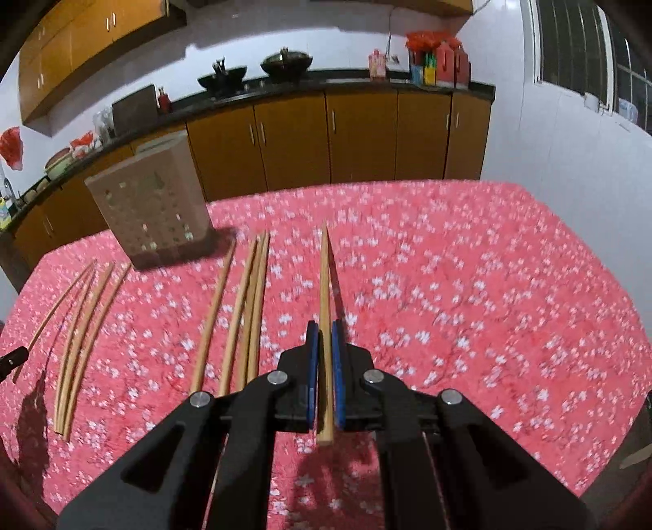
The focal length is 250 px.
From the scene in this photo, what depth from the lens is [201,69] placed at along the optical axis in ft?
4.00

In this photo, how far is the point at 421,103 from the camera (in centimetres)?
119.6

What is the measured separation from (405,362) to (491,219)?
0.28 m

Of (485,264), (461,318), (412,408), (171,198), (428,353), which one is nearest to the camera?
(412,408)

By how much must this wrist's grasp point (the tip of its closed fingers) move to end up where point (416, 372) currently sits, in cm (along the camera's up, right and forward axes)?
(-4.5, 6.7, 4.0)

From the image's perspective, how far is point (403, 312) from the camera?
8.33 inches

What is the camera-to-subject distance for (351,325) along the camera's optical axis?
0.21 metres

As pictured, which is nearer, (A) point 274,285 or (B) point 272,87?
(A) point 274,285

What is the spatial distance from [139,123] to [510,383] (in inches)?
89.46

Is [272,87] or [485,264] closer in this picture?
[485,264]

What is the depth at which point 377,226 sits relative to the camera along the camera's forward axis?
31.4 cm

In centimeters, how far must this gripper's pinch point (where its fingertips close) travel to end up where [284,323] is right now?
9.0

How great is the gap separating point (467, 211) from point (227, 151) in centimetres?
128.6

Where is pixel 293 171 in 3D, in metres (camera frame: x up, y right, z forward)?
(0.547, -0.192, 1.388)

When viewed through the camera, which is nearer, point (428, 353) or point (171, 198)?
point (428, 353)

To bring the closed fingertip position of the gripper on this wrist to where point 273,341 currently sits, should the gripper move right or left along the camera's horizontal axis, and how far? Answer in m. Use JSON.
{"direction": "left", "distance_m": 0.044}

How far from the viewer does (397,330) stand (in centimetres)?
20.0

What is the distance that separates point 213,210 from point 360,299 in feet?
0.93

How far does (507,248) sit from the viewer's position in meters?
0.27

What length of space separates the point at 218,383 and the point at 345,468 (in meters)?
0.12

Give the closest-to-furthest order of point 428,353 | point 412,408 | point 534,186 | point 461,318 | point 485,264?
point 412,408 → point 428,353 → point 461,318 → point 485,264 → point 534,186

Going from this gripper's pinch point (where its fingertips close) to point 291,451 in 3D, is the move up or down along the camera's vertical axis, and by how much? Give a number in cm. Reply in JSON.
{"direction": "down", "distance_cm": 8.7}

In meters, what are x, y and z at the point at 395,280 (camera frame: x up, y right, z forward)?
(-0.015, 0.068, 0.242)

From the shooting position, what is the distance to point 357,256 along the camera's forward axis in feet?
0.89

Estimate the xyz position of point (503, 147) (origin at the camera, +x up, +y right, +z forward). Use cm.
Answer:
(80.1, 121.4, 126.3)

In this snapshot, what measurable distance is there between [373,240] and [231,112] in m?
1.23

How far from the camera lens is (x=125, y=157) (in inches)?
40.89
